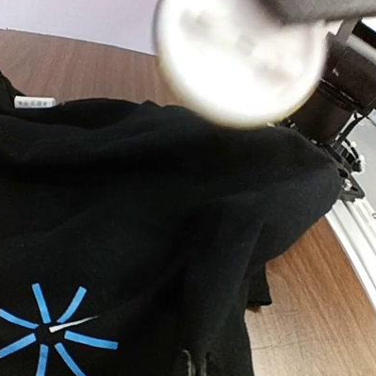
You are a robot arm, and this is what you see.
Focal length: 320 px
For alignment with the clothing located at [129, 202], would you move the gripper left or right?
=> left
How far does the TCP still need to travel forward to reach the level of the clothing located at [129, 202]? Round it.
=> around 9 cm
